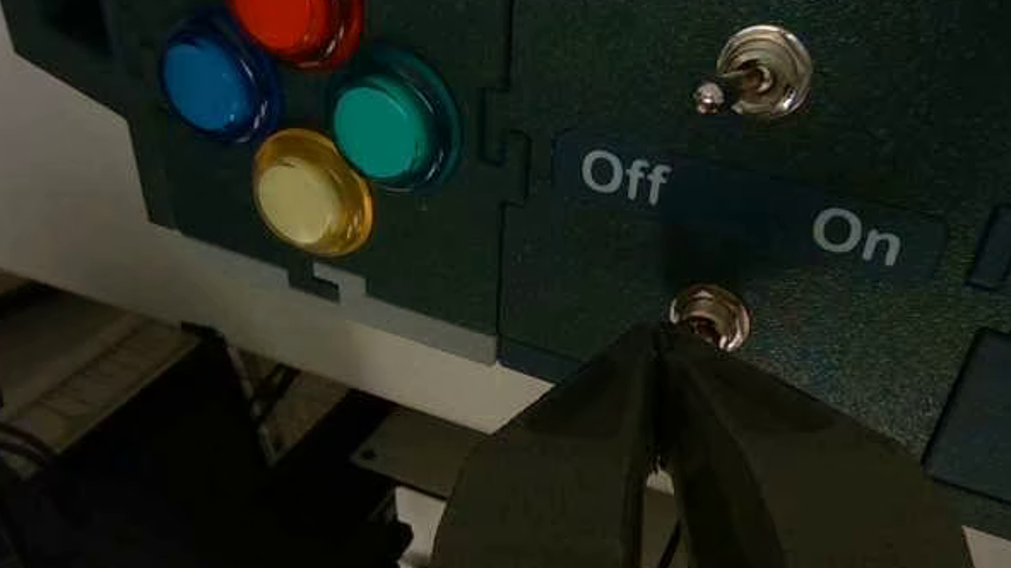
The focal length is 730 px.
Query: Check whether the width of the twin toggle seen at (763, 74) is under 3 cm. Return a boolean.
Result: True
